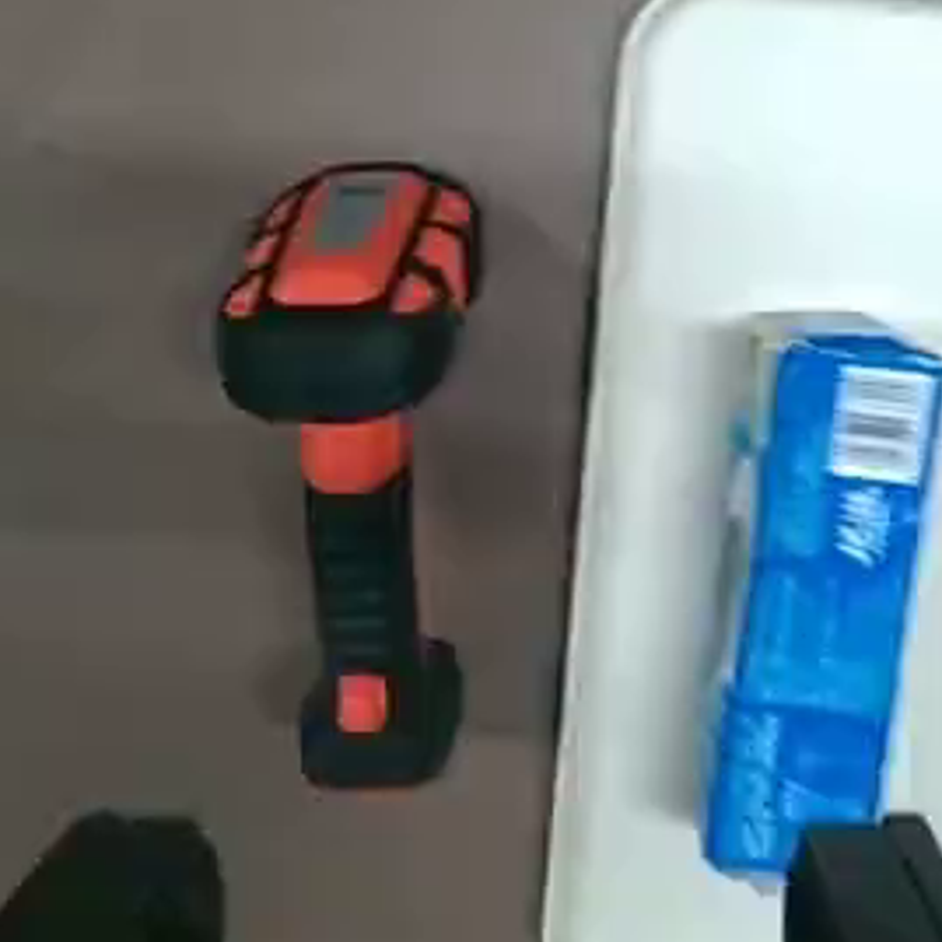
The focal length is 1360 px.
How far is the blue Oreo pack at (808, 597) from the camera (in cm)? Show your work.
Real size ≈ 5.3 cm
Edge pixels: (735, 585), (908, 614)
Apparent size = √((908 − 735)² + (614 − 585)²) = 175 px
Depth = focal length × real size / apparent size = 1360 × 5.3 / 175 = 41.2 cm
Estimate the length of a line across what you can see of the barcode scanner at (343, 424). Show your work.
Real size ≈ 19.6 cm
Edge pixels: (327, 786), (356, 167)
Apparent size = √((356 − 327)² + (786 − 167)²) = 620 px
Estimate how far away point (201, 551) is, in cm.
48.5
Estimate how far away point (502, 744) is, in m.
0.493
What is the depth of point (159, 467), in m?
0.479
